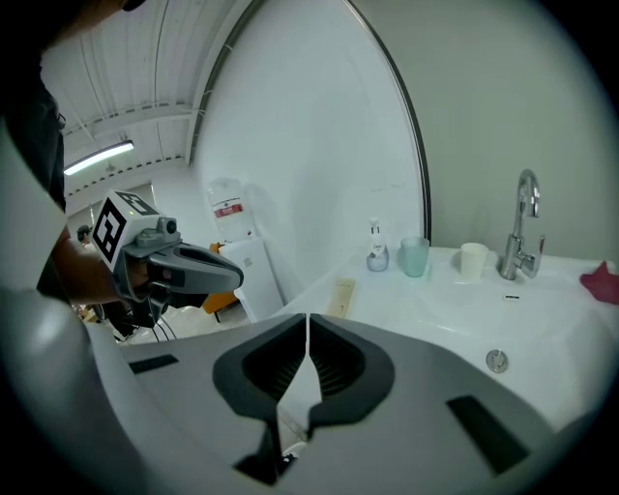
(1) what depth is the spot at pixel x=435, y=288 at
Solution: 29.4 cm
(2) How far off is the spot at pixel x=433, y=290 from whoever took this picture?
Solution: 29.2 cm
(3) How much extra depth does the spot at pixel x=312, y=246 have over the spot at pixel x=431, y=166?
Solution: 34.2 cm
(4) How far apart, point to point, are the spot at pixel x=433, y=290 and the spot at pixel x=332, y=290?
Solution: 26.5 cm
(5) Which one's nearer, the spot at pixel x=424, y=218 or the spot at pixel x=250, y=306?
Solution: The spot at pixel x=424, y=218
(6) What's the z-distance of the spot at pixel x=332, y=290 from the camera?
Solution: 38.6 cm
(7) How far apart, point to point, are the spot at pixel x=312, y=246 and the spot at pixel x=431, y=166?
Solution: 62.5 cm
